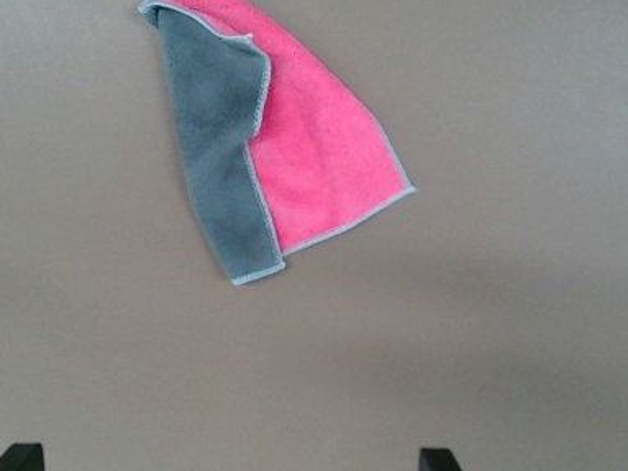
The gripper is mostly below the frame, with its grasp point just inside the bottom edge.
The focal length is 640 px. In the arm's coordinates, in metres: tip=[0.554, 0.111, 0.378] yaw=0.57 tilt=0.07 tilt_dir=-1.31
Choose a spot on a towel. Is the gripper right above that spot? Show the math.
Towel: at (269, 143)
Spot straight below the gripper: (271, 218)
Gap right in the picture ≈ -0.001 m
Gap up in the picture ≈ 0.061 m
Picture right, in the arm's axes = (cos(yaw), sin(yaw)) = (cos(0.57), sin(0.57)) = (0.842, 0.540)
Picture up, in the arm's axes = (-sin(yaw), cos(yaw)) = (-0.540, 0.842)
Move = gap right * picture right + gap up * picture up = -0.001 * (0.842, 0.540) + 0.061 * (-0.540, 0.842) = (-0.034, 0.051) m
Goal = tip + move = (0.554, 0.111) + (-0.034, 0.051) = (0.520, 0.162) m
Length of the move = sqrt((-0.034)^2 + 0.051^2) = 0.061 m
Lined up (within 0.02 m)? 0.061 >= 0.02, so no
